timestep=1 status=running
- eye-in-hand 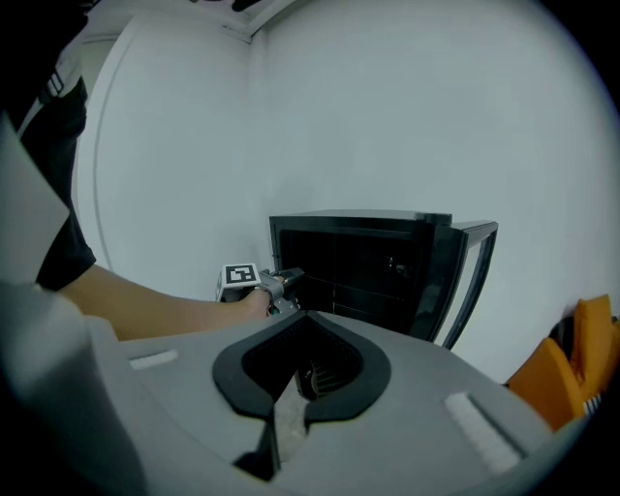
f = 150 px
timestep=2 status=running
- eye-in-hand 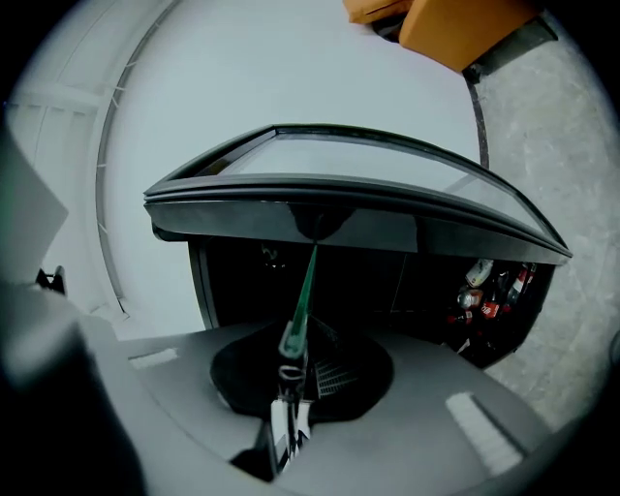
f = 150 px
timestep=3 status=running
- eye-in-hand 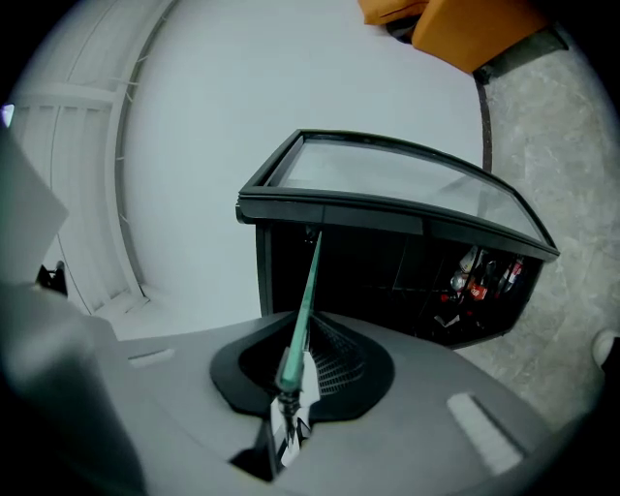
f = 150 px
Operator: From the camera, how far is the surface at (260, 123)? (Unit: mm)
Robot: ~499 millimeters
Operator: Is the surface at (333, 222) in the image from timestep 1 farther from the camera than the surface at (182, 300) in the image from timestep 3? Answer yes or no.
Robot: no
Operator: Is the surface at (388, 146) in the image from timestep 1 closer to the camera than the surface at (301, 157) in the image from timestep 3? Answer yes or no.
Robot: no
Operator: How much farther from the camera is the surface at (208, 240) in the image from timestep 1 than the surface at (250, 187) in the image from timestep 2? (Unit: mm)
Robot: 686 millimeters
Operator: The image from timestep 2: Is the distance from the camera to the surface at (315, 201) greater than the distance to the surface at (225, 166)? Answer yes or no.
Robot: no
